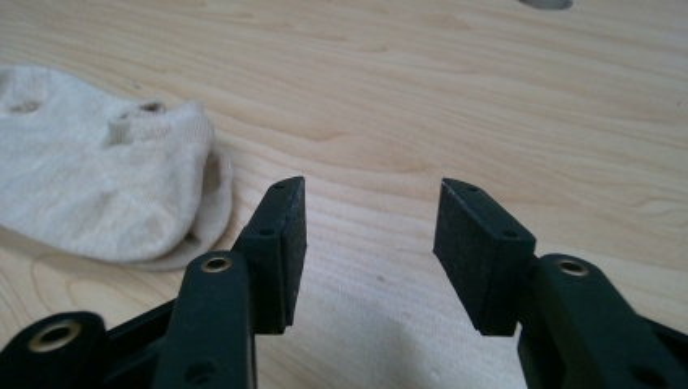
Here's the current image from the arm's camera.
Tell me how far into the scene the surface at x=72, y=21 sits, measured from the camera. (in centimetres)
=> 27.6
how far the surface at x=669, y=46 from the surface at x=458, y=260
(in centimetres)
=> 29.5
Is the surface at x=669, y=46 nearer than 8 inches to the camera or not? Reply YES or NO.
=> NO
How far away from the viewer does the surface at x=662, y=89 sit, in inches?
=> 8.8
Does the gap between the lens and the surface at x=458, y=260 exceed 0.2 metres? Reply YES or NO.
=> NO
